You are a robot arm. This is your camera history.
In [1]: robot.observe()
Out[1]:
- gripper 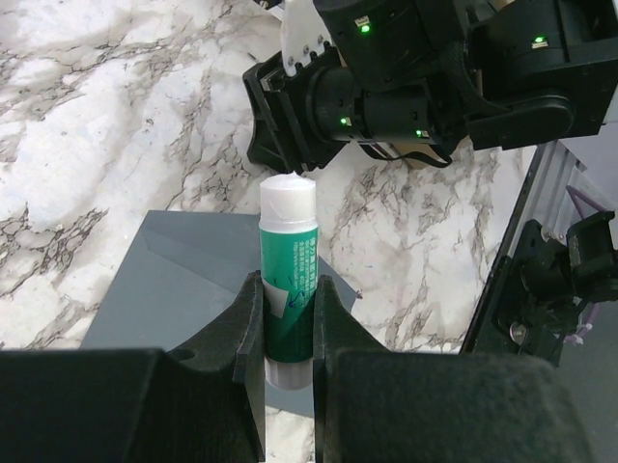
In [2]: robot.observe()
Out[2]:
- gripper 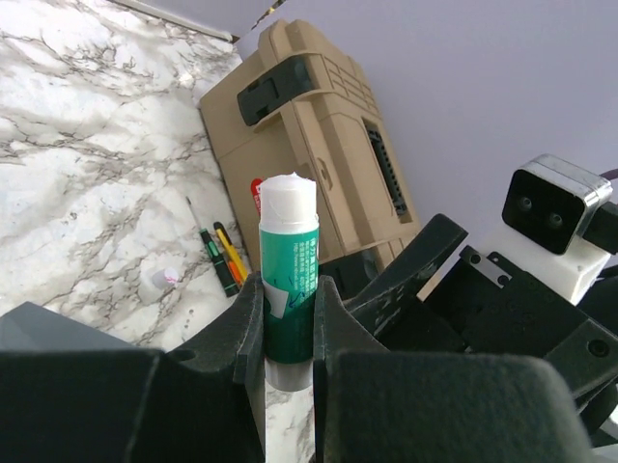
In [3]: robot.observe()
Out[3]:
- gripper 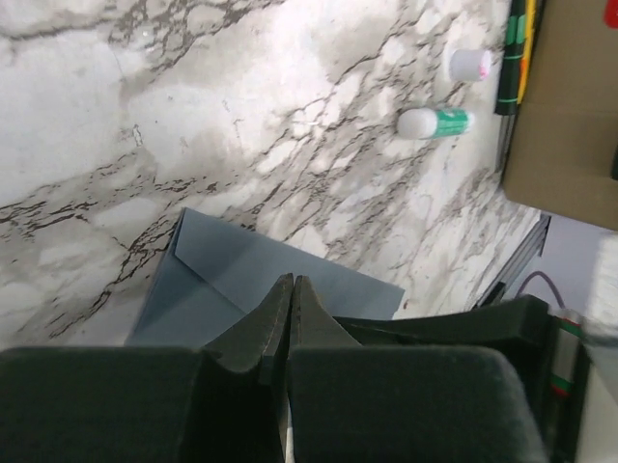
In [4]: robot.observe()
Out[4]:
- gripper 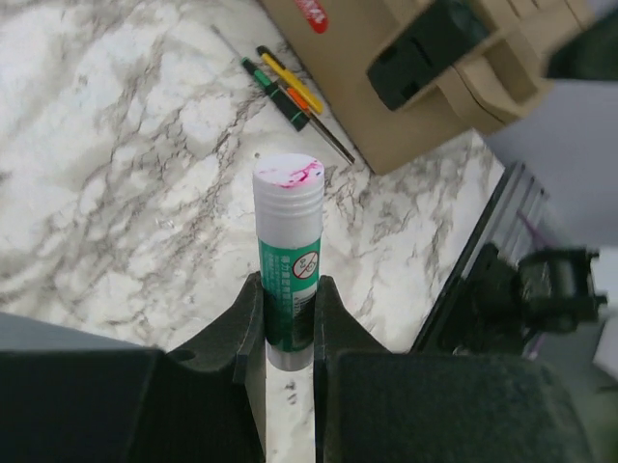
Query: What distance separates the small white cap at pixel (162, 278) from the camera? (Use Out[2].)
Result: 17.3 inches
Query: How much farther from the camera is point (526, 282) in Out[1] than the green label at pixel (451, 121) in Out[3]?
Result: 10.2 inches
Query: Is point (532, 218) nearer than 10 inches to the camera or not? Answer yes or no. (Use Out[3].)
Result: No
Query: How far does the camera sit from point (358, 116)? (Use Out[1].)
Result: 10.6 inches
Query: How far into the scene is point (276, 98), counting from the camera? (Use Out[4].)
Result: 16.6 inches
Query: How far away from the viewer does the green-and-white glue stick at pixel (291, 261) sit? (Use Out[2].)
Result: 4.7 inches
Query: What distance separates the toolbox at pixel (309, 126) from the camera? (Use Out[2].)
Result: 18.7 inches
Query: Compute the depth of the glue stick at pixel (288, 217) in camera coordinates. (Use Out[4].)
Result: 4.0 inches
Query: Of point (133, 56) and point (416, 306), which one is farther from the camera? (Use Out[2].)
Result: Point (133, 56)
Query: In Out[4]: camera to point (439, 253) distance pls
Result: 19.8 inches
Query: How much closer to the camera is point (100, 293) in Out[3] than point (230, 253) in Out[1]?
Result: 9.1 inches
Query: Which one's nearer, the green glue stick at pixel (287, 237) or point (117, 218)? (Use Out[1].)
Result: The green glue stick at pixel (287, 237)
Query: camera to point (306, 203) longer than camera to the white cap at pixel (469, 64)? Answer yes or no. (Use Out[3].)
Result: No
